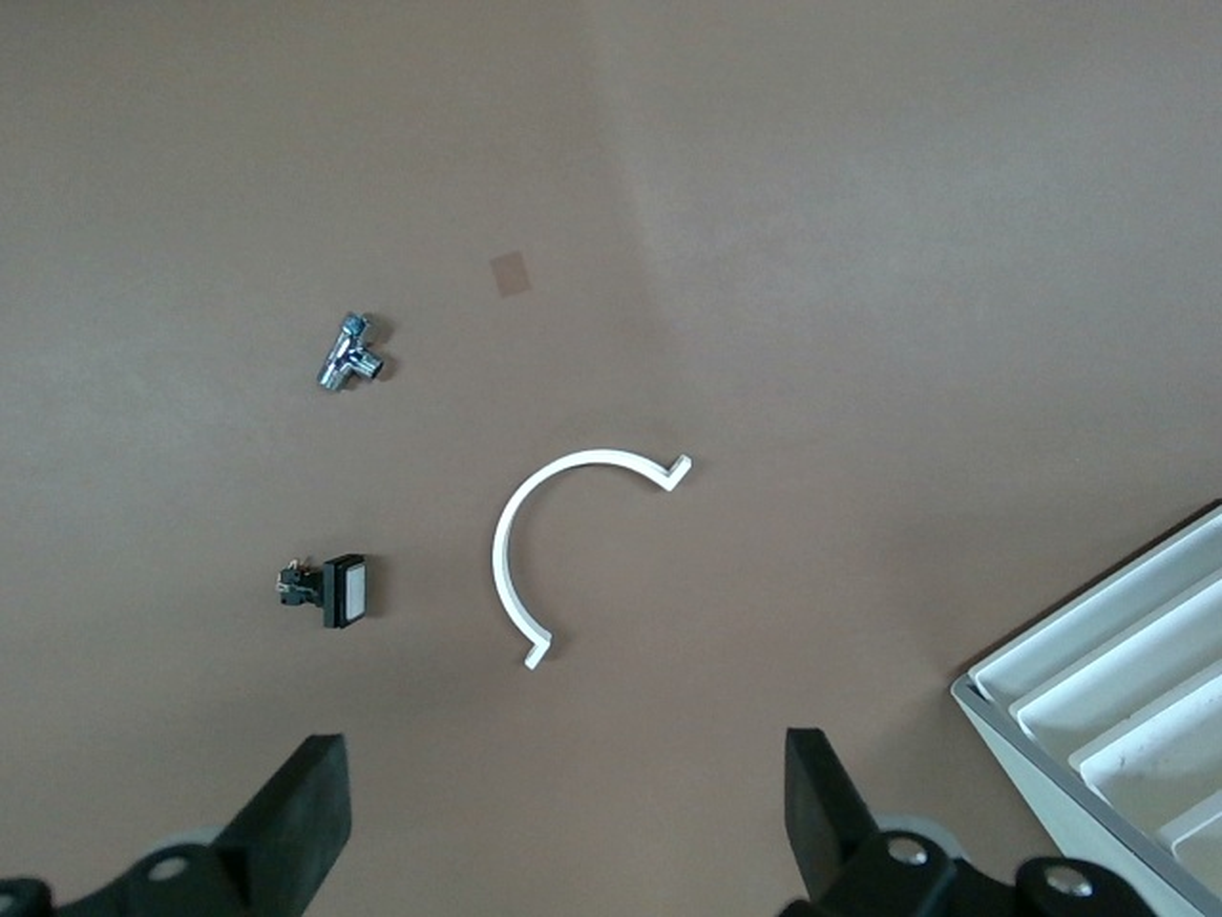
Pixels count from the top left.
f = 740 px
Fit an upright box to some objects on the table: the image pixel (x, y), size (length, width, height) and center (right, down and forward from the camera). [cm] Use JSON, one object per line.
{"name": "black electrical component", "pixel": [338, 587], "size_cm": [6.5, 5.0, 3.1], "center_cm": [-22.1, 10.0, 56.3]}
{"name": "white curved plastic part", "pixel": [667, 480], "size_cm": [19.7, 9.3, 2.3], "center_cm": [-3.4, 5.3, 56.2]}

